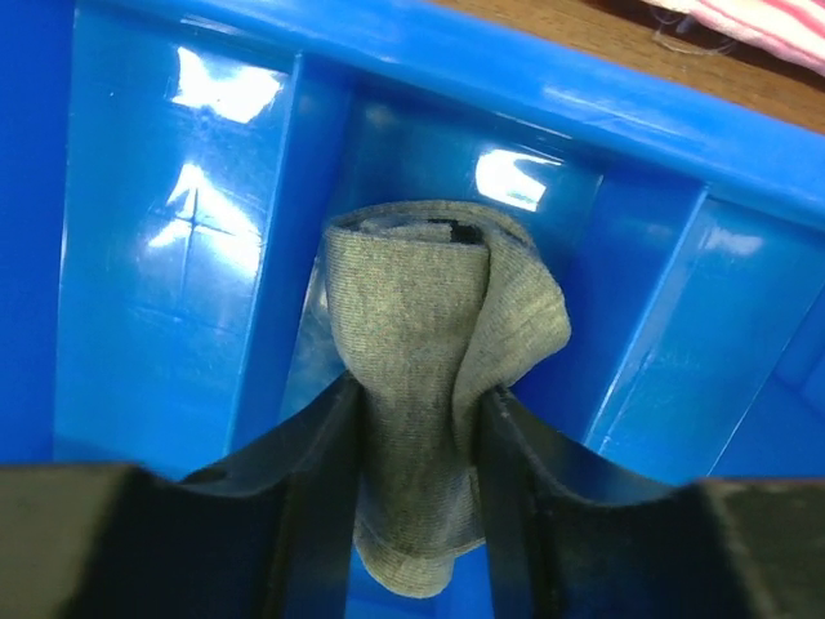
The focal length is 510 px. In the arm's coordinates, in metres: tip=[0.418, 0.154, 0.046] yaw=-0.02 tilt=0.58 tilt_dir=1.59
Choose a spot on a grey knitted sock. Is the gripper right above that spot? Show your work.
Grey knitted sock: pixel (447, 303)
Spot straight below the gripper: (418, 378)
Offset right in the picture ≈ 0.008 m
Offset up in the picture ≈ 0.028 m
Picture right, in the arm's axes = (cos(yaw), sin(yaw)) = (cos(-0.02), sin(-0.02)) = (1.000, -0.020)
Picture up, in the arm's axes = (-sin(yaw), cos(yaw)) = (0.020, 1.000)
Move = offset right * picture right + offset up * picture up = 0.008 * (1.000, -0.020) + 0.028 * (0.020, 1.000) = (0.009, 0.028) m
New position = tip + move = (0.418, 0.154) + (0.009, 0.028) = (0.427, 0.182) m
Distance to move = sqrt(0.009^2 + 0.028^2) = 0.029 m
Lined up (within 0.02 m)? 0.029 >= 0.02, so no
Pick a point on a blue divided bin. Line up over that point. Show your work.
Blue divided bin: pixel (227, 123)
Spot straight below the gripper: (418, 378)
Offset right in the picture ≈ -0.057 m
Offset up in the picture ≈ 0.072 m
Picture right, in the arm's axes = (cos(yaw), sin(yaw)) = (cos(-0.02), sin(-0.02)) = (1.000, -0.020)
Picture up, in the arm's axes = (-sin(yaw), cos(yaw)) = (0.020, 1.000)
Move = offset right * picture right + offset up * picture up = -0.057 * (1.000, -0.020) + 0.072 * (0.020, 1.000) = (-0.056, 0.073) m
New position = tip + move = (0.418, 0.154) + (-0.056, 0.073) = (0.362, 0.227) m
Distance to move = sqrt((-0.056)^2 + 0.073^2) = 0.092 m
Lined up to begin with (within 0.02 m)? 0.092 >= 0.02, so no
